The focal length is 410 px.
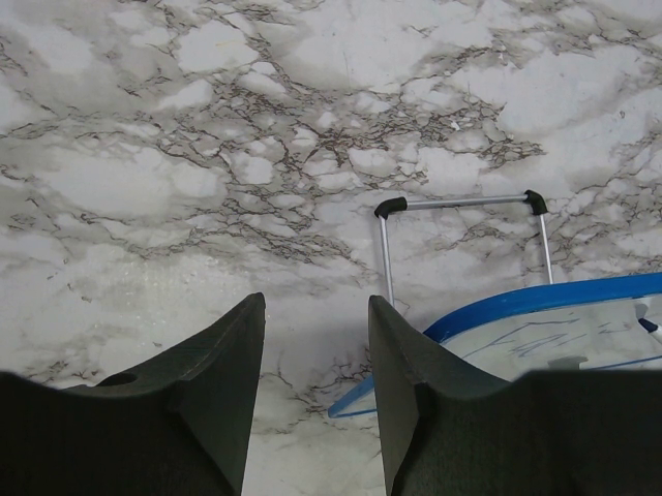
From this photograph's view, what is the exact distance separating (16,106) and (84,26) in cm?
7.3

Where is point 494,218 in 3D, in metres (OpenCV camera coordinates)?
(0.135, -0.029, 0.340)

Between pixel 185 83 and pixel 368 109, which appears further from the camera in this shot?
pixel 368 109

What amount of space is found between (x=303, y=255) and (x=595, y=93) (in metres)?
0.32

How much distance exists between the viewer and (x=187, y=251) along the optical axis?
0.917ft

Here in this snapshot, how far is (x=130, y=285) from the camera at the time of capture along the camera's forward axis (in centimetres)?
26.8

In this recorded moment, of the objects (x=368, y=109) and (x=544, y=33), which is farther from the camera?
(x=544, y=33)

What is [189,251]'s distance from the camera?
280 millimetres

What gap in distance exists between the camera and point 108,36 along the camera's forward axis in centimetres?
28.3

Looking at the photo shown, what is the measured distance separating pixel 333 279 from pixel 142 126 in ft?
0.57

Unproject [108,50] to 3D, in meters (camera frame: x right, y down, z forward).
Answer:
(-0.159, -0.143, 0.282)

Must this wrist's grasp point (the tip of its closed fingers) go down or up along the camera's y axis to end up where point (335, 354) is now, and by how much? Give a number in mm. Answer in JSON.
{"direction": "down", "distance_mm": 56}

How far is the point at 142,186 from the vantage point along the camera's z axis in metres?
0.28

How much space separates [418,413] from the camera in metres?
0.06

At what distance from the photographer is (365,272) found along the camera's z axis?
308 millimetres

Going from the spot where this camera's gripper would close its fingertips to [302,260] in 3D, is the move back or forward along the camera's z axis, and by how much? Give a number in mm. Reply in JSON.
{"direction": "forward", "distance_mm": 149}

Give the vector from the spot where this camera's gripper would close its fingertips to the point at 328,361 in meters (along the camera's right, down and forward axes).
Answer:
(0.002, 0.060, 0.145)

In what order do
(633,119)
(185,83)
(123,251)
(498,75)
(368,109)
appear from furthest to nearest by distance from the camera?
1. (633,119)
2. (498,75)
3. (368,109)
4. (185,83)
5. (123,251)

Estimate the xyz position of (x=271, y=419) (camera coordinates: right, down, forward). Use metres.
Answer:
(-0.044, 0.116, 0.281)

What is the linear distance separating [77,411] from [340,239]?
0.874ft

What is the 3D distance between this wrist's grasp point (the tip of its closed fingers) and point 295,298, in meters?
0.15

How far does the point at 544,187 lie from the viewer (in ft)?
1.17

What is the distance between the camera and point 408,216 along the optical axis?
321 mm

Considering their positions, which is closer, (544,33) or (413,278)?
(413,278)

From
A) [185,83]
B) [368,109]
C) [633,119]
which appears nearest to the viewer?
[185,83]

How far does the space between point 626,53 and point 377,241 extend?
331 millimetres

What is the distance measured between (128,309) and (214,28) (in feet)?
0.70
